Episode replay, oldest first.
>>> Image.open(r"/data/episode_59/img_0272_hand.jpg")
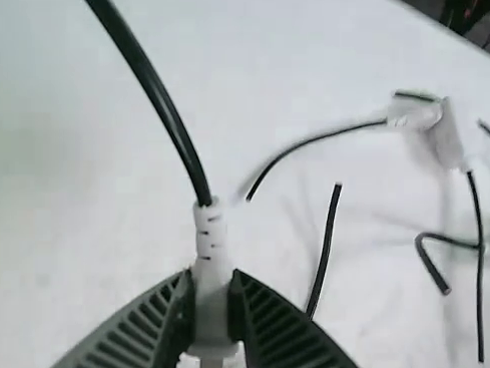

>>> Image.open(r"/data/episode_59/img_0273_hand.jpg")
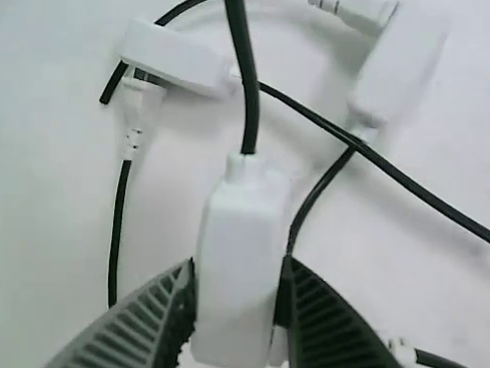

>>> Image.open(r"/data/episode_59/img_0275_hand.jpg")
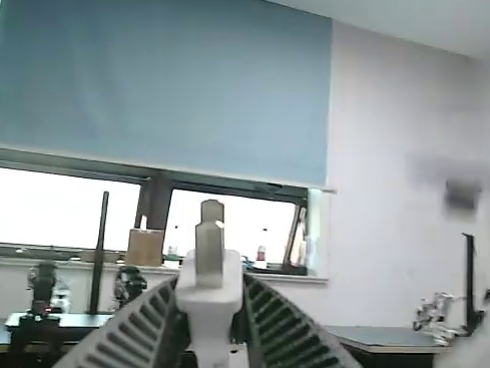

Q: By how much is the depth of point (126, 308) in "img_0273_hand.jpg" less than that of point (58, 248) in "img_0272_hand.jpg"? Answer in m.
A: 0.162 meters
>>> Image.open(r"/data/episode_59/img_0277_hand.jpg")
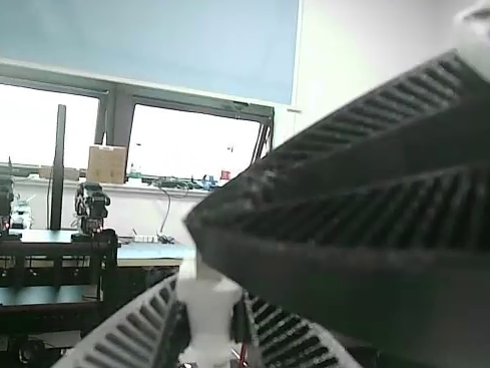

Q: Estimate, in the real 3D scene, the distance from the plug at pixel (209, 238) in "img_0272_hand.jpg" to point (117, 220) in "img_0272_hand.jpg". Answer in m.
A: roughly 0.173 meters
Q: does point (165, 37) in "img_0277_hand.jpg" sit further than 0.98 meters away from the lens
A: yes
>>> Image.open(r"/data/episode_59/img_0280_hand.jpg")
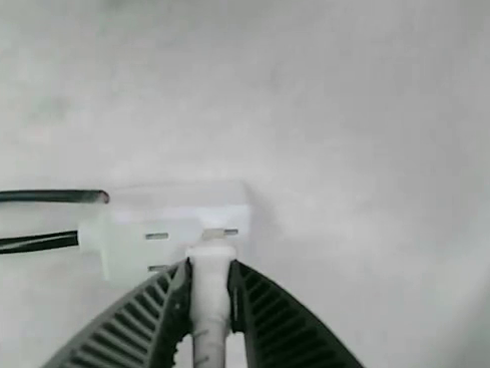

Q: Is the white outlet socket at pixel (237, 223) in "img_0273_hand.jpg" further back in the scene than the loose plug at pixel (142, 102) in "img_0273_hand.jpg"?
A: no
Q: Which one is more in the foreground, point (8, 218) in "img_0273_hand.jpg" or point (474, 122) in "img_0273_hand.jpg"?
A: point (474, 122) in "img_0273_hand.jpg"
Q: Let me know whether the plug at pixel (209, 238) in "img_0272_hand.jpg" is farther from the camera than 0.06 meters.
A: yes
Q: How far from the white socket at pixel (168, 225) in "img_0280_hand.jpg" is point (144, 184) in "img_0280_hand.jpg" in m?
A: roughly 0.017 meters
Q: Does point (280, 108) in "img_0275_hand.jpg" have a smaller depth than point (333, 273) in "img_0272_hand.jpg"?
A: no
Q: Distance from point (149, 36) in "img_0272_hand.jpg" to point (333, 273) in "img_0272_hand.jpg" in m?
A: roughly 0.214 meters
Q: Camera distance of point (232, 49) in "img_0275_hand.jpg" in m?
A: roughly 2.151 meters
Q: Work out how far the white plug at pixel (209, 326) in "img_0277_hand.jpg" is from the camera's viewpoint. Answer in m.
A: roughly 0.114 meters
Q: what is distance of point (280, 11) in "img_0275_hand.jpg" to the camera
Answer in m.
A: roughly 2.254 meters
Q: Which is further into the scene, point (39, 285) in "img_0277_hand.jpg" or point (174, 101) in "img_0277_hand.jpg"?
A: point (174, 101) in "img_0277_hand.jpg"
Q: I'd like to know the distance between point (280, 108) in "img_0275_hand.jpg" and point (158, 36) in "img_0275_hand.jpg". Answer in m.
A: roughly 0.654 meters
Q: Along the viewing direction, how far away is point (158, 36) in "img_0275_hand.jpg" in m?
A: roughly 2.028 meters
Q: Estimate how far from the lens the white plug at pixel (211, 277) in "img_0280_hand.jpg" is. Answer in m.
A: roughly 0.124 meters
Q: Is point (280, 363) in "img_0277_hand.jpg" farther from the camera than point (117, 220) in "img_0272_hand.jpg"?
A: no
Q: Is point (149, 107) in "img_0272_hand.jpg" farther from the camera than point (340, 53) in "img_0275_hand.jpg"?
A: no
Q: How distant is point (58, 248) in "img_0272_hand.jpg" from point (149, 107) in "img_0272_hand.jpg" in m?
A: roughly 0.111 meters
